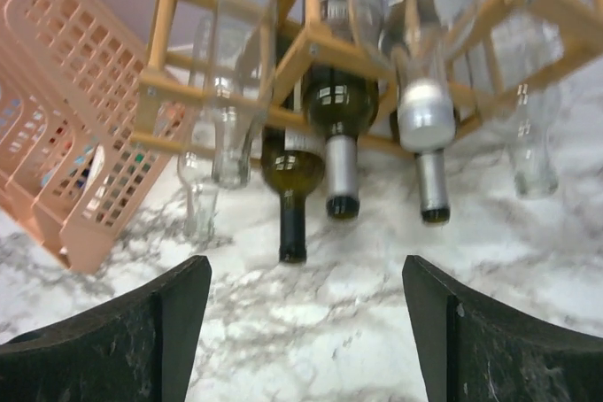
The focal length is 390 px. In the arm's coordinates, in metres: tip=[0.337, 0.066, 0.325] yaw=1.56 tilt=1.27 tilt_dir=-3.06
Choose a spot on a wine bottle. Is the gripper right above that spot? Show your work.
Wine bottle: at (292, 163)
Where the gripper would land: (405, 332)
Gap right in the picture: about -0.093 m
Gap up in the picture: about 0.169 m
Picture right, in the arm's axes = (cos(yaw), sin(yaw)) = (cos(1.56), sin(1.56)) = (0.011, 1.000)
Picture up, in the arm's axes = (-sin(yaw), cos(yaw)) = (-1.000, 0.011)
Move = gap right * picture right + gap up * picture up = -0.093 * (0.011, 1.000) + 0.169 * (-1.000, 0.011) = (-0.170, -0.091) m
New position = tip + move = (0.337, 0.066) + (-0.170, -0.091) = (0.167, -0.025) m
Distance to move = sqrt((-0.170)^2 + (-0.091)^2) = 0.193 m
Lined up (within 0.02 m)? 0.193 >= 0.02, so no
